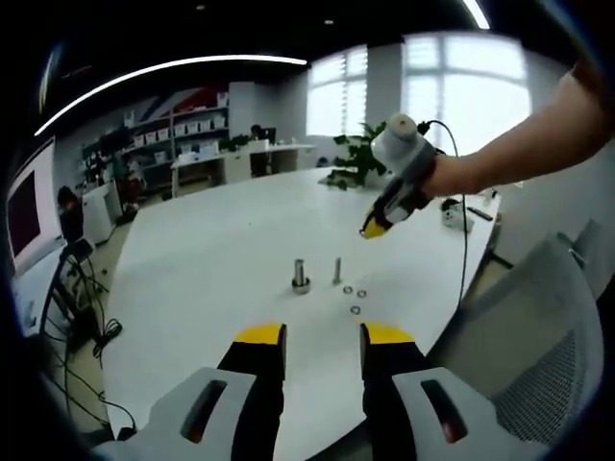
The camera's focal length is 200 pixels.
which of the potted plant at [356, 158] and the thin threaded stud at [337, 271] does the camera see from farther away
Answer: potted plant
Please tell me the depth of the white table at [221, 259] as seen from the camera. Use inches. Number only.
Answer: 18.1
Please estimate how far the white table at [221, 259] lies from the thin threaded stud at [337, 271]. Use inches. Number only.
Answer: 11.3
